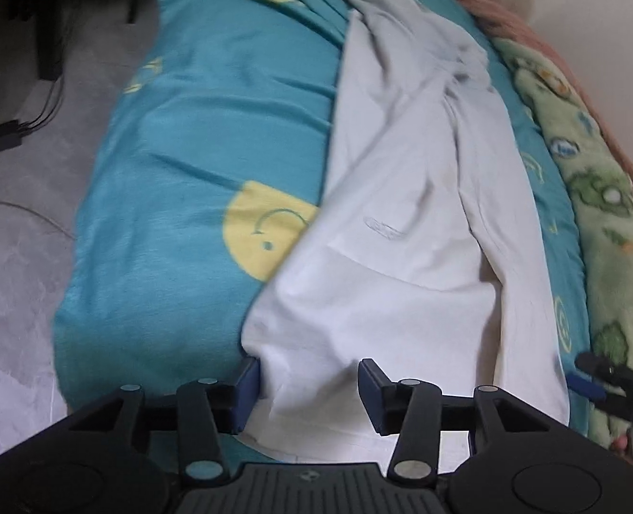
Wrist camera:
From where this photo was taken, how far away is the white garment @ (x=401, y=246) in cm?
24.6 cm.
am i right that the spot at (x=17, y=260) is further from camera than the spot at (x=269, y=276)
Yep.
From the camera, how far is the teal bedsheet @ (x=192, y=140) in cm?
21.8 cm.
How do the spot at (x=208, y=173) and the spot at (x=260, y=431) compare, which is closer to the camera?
The spot at (x=260, y=431).
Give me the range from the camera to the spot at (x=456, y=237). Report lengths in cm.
29.3 cm.
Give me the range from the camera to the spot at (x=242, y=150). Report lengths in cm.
22.9 cm.
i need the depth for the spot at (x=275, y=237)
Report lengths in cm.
21.1 cm.
